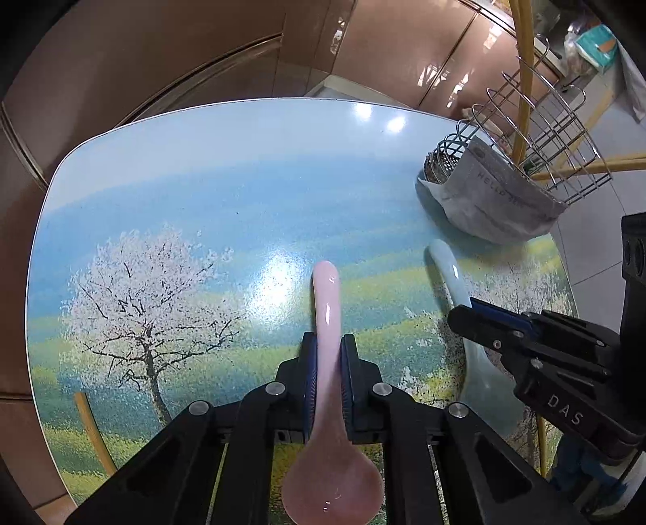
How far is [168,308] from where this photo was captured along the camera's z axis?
0.375 ft

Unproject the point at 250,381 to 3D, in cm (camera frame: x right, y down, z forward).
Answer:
(-3.9, 5.4, 11.5)

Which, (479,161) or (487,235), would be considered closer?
(479,161)

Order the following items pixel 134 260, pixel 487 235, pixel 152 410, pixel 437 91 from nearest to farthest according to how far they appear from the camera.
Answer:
pixel 152 410 < pixel 134 260 < pixel 487 235 < pixel 437 91

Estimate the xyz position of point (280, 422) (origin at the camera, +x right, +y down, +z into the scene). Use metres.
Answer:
(-0.015, 0.045, 0.066)

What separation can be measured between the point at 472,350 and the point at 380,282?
0.083 meters

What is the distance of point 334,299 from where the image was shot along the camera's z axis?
0.136 m

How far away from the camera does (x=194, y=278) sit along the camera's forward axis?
0.124 m

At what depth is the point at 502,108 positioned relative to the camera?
2.363 ft

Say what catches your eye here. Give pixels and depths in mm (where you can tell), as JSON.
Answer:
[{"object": "loose chopstick", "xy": [91, 428]}, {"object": "blue spoon", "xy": [450, 275], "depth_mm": 162}, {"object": "pink ceramic spoon", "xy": [328, 307], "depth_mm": 133}, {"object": "table", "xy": [202, 202], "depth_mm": 140}]

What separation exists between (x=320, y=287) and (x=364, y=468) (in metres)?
0.101

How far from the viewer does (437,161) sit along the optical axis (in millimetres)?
169

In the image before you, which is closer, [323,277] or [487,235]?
[323,277]

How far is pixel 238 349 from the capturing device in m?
0.118

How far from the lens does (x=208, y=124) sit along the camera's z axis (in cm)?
16.2

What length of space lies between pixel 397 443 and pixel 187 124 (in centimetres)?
24.3

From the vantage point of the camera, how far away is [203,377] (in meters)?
0.108

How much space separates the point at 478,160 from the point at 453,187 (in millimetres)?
29
